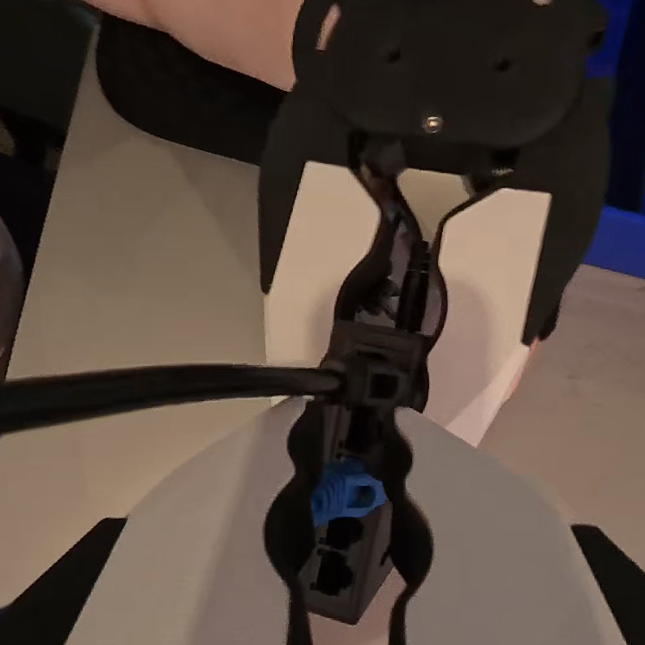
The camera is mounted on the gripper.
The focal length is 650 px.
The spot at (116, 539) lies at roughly 86 mm from the camera.
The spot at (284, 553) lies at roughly 90 mm from the camera.
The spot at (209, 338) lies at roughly 440 mm from the camera.
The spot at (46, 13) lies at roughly 597 mm from the camera.
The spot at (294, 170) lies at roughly 205 mm from the camera.
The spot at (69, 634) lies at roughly 70 mm from the camera.
